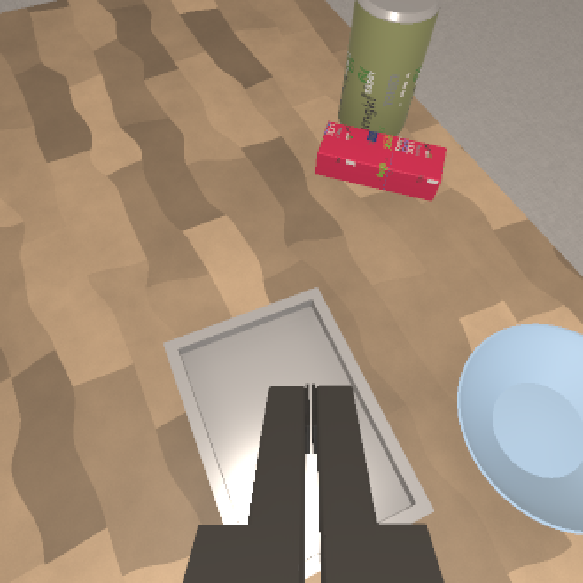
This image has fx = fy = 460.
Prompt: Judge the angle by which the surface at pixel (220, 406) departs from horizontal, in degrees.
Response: 0

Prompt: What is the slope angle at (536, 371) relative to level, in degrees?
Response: 35

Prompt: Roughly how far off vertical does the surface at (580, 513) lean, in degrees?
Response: 49

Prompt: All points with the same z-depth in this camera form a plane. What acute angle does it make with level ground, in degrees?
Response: 29

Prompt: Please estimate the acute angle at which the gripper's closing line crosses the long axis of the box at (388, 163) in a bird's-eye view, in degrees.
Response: 15

